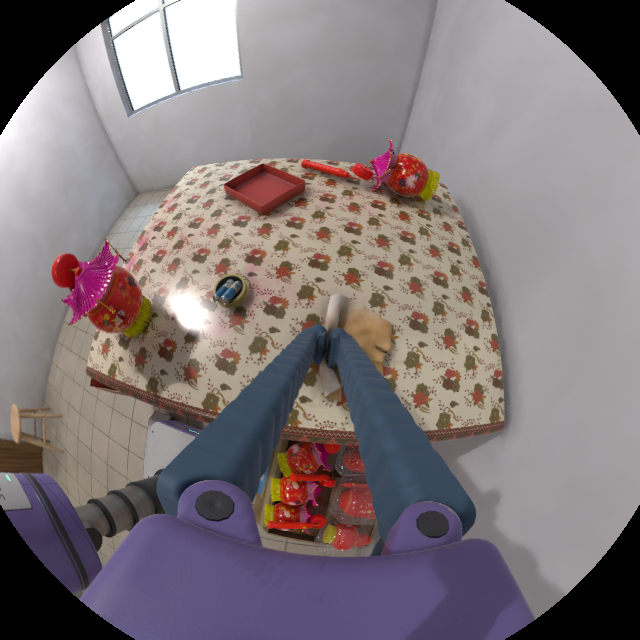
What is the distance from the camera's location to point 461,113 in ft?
1.36

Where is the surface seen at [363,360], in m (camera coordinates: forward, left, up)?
(0.194, -0.039, -0.036)

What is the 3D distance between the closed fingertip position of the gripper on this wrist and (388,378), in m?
0.10

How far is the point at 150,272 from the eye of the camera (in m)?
0.36

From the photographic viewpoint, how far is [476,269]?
15.66 inches

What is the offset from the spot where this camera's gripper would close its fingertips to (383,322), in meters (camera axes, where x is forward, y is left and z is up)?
(0.033, -0.089, 0.030)

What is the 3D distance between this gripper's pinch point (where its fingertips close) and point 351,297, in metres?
0.10

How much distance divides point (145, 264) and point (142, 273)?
0.02 m

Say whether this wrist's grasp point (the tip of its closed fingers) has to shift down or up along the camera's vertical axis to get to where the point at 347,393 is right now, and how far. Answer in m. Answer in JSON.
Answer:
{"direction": "down", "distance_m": 0.027}

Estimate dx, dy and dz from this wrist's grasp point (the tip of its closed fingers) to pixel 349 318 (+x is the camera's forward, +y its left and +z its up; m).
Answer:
(0.037, -0.036, 0.036)

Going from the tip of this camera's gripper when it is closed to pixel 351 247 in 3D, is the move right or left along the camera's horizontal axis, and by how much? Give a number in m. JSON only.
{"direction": "right", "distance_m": 0.049}

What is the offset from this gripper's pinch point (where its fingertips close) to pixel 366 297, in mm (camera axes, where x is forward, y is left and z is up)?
(54, -67, 70)

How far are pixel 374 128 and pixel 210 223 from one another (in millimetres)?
1452

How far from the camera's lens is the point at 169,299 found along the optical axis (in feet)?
1.12

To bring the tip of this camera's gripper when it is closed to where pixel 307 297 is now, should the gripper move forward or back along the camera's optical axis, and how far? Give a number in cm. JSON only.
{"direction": "forward", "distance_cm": 5.0}

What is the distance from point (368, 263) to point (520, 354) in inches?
13.39

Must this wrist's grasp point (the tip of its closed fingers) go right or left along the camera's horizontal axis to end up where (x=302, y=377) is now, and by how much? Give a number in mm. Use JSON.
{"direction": "left", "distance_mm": 24}

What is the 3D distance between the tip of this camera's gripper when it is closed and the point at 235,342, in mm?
137

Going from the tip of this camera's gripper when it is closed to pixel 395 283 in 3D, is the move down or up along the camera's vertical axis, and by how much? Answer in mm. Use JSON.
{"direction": "up", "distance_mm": 97}

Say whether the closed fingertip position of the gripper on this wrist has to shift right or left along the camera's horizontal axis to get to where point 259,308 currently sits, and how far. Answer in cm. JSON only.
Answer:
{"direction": "left", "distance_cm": 10.4}
